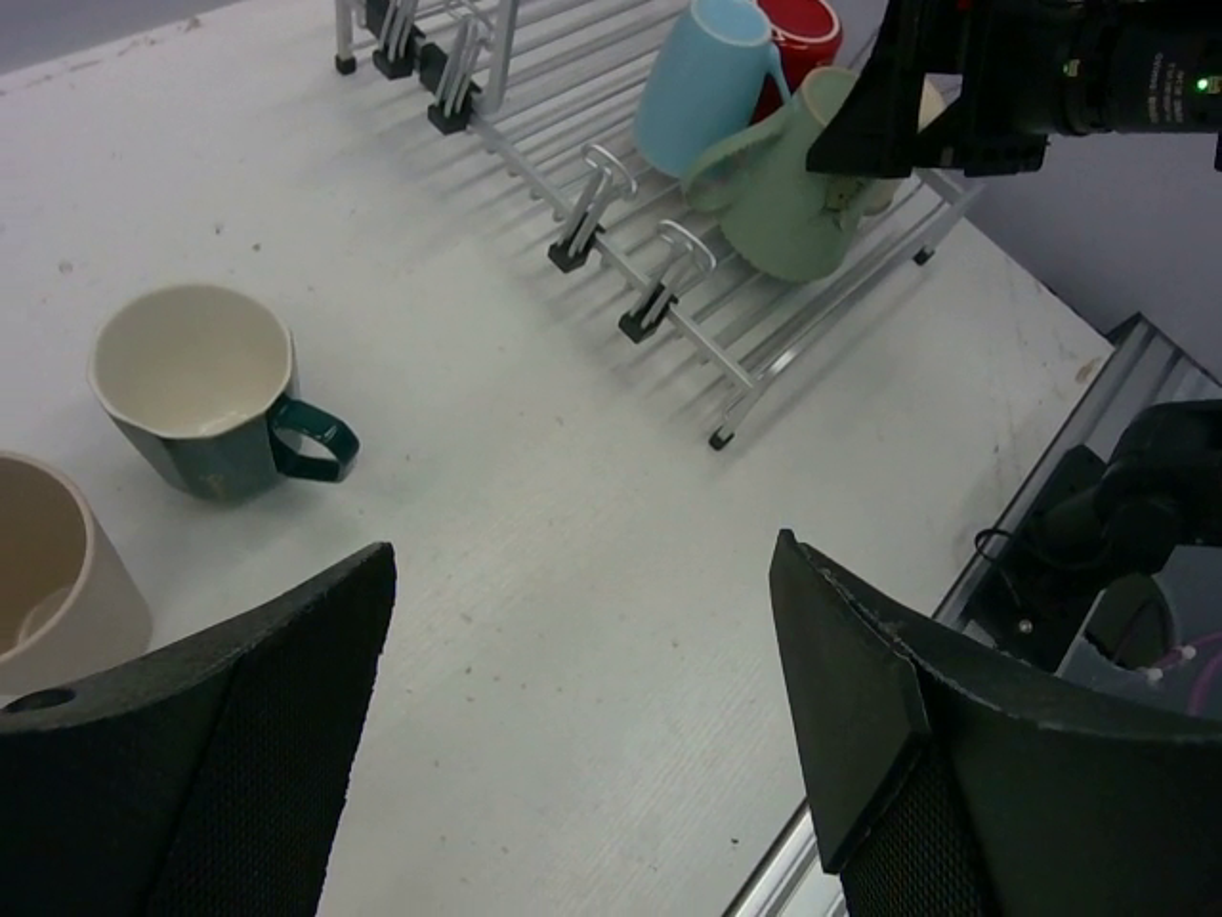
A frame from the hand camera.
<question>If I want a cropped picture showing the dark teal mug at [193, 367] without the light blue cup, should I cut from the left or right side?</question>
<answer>Right</answer>
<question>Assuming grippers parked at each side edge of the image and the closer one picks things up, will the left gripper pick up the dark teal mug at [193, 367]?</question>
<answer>Yes</answer>
